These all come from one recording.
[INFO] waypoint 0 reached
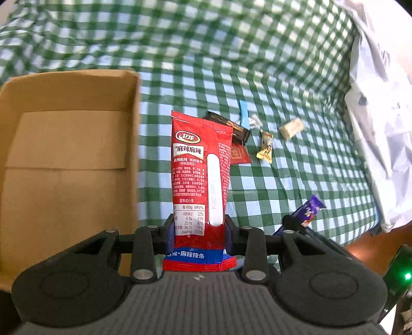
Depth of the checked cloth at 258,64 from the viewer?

Roughly 564mm

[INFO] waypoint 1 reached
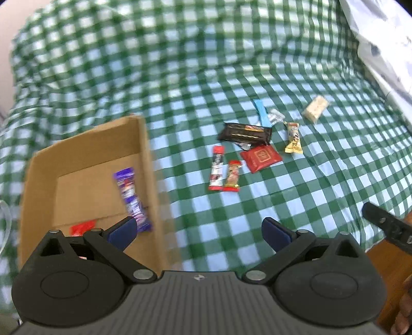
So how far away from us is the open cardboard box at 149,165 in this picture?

Roughly 273mm

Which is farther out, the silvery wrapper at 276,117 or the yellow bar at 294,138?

The silvery wrapper

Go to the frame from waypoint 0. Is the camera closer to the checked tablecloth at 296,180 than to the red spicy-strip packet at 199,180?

No

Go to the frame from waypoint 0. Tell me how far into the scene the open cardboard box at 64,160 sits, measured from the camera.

Roughly 281mm

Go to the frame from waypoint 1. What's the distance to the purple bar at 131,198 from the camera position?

Roughly 319mm

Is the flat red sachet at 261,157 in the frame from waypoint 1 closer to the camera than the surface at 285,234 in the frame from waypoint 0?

No

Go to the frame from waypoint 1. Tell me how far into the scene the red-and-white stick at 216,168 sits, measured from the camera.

Roughly 400mm

